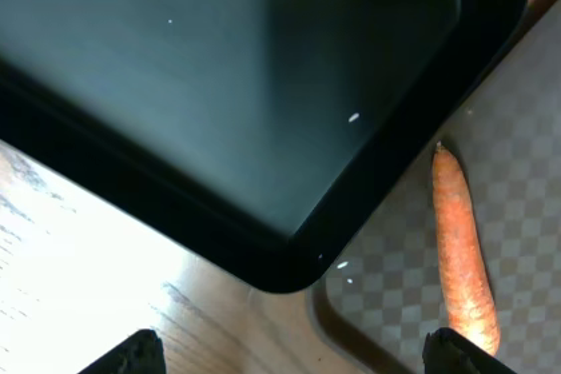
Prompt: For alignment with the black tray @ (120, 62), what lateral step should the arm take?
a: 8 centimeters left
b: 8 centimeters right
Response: a

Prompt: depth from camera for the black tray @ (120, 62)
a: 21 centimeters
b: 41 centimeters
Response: a

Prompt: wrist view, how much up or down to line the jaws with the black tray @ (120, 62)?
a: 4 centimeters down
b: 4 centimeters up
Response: b

